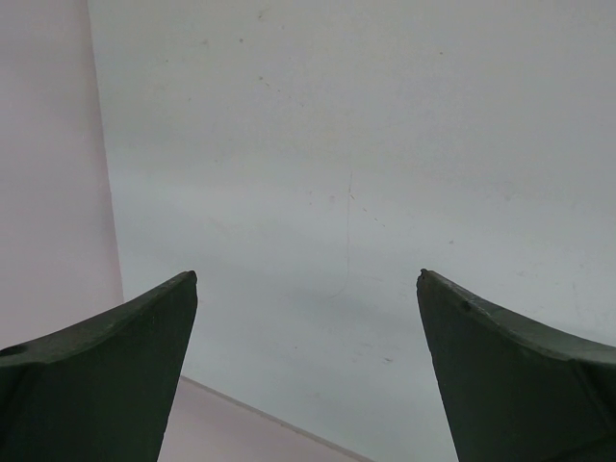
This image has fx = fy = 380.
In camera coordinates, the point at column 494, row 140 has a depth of 33.9 centimeters.
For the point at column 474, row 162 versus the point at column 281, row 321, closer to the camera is the point at column 474, row 162.
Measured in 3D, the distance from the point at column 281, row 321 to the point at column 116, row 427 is 43.0 centimeters.
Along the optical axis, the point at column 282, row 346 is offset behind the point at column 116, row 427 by 43.6 centimeters.
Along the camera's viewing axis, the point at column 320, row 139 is 41.1 centimeters out.
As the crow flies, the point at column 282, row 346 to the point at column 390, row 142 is 31.1 centimeters.
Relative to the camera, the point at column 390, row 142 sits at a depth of 38.0 centimeters.
